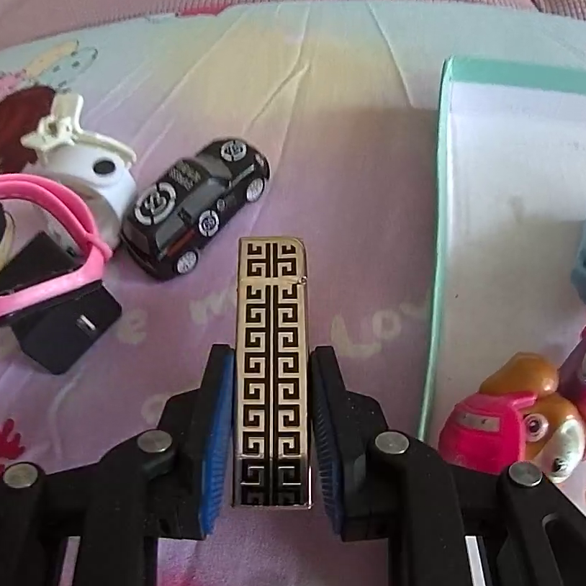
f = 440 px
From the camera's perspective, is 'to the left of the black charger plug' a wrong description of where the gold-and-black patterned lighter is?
yes
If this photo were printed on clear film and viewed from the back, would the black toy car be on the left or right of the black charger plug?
left
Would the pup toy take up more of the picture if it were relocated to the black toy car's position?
no
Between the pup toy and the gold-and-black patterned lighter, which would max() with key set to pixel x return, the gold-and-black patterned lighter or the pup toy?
the pup toy
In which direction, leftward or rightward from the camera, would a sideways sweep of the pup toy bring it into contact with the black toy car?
leftward
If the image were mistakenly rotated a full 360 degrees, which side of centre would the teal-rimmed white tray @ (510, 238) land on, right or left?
right
